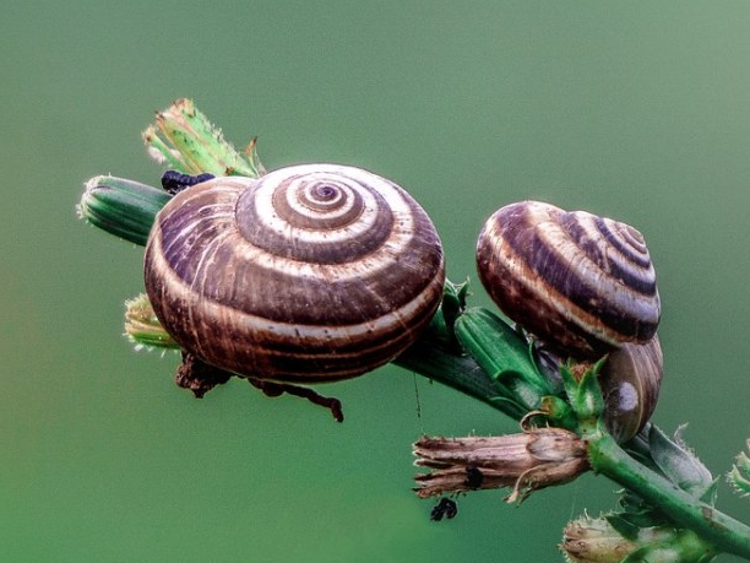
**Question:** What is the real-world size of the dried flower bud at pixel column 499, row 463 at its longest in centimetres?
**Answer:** about 1.1 cm

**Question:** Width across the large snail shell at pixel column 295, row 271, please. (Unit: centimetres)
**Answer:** about 1.9 cm

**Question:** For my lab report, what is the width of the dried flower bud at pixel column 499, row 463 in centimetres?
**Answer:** about 0.4 cm

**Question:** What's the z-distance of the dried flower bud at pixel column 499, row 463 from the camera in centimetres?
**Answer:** about 12.4 cm

